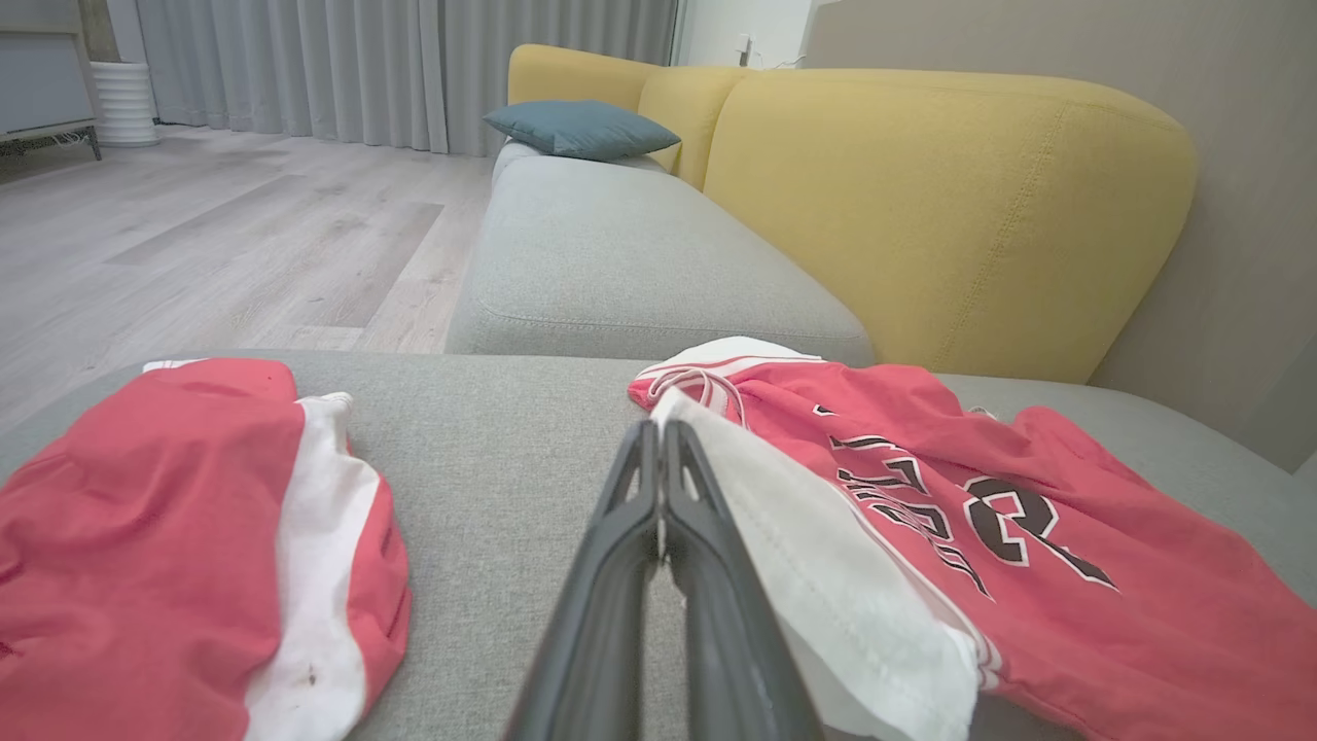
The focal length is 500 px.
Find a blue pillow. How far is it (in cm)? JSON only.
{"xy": [582, 130], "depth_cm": 149.9}
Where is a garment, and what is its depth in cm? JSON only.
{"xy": [1145, 634], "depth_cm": 21.6}
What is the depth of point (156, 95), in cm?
274.8
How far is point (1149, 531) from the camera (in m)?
0.284
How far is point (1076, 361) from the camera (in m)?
0.686
